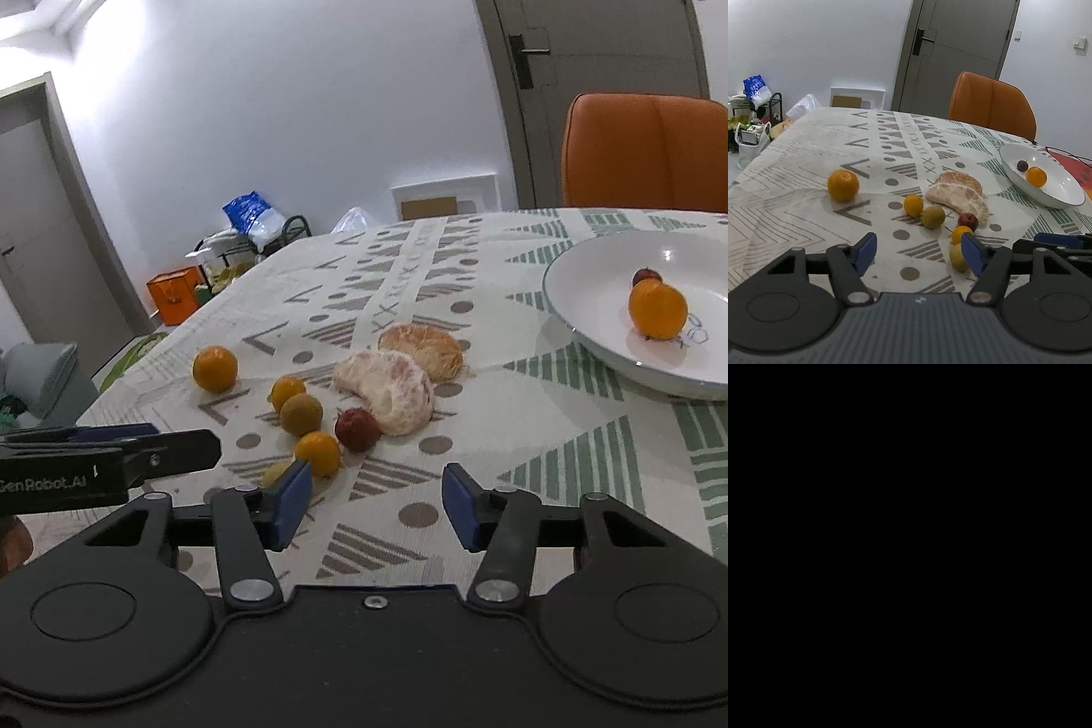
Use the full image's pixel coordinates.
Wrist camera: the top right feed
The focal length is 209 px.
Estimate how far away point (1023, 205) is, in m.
0.315
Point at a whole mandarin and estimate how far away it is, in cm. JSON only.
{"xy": [843, 185], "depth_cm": 22.8}
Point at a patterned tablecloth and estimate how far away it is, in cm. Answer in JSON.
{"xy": [810, 173], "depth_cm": 26.4}
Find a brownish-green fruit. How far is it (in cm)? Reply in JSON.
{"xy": [933, 216], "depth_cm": 23.2}
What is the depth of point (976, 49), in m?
1.463
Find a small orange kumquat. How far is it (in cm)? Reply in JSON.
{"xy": [913, 204], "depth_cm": 24.3}
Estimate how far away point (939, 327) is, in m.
0.047
